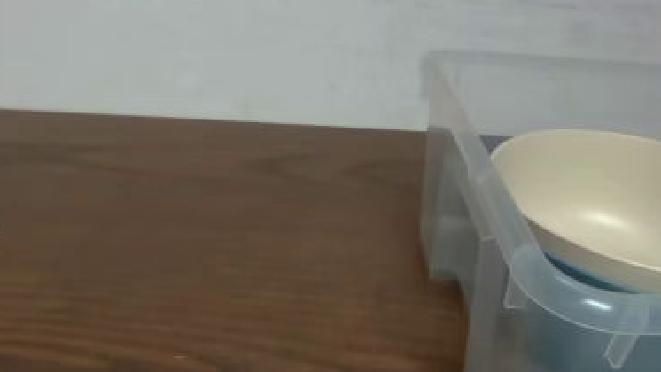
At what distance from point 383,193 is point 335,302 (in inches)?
5.89

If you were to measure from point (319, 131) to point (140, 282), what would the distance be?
0.920 ft

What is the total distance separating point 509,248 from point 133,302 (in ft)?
0.80

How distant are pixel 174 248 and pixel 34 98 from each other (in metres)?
0.30

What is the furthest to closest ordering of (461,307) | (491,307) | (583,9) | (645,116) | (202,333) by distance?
(583,9), (645,116), (461,307), (202,333), (491,307)

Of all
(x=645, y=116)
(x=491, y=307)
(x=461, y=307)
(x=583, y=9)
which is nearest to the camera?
(x=491, y=307)

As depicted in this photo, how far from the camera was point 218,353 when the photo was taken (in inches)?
12.62

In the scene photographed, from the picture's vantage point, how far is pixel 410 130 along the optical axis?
2.025 ft

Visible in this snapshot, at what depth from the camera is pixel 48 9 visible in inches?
21.46

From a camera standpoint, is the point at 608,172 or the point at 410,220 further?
the point at 410,220

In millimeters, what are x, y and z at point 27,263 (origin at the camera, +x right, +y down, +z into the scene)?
(-203, 52, 377)

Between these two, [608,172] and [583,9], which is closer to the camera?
[608,172]

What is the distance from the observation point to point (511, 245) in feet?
0.67

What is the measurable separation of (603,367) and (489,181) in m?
0.09

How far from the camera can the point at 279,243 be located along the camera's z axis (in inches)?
16.54

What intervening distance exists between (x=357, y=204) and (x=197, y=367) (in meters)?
0.21

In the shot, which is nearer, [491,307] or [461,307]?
[491,307]

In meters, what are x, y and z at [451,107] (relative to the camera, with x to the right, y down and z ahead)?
(0.067, -0.044, 0.326)

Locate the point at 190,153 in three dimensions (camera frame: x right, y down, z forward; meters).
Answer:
(-0.130, -0.030, 0.536)

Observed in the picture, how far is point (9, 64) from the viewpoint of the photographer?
570mm

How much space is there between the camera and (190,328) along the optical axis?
1.107ft

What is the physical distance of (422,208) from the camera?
0.45 m

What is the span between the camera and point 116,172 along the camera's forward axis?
0.49 metres
